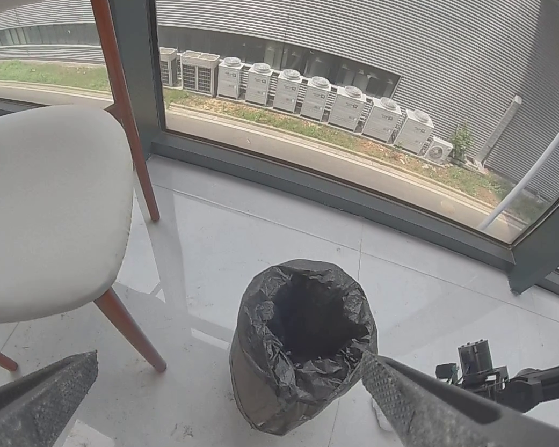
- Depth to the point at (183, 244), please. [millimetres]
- 722 millimetres
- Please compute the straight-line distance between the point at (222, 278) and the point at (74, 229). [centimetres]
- 48.9 centimetres
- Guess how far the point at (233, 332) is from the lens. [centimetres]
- 61.4 centimetres
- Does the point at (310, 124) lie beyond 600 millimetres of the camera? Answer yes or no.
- yes
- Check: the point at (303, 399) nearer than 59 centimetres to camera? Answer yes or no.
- yes
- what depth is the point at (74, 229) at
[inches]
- 8.8 inches
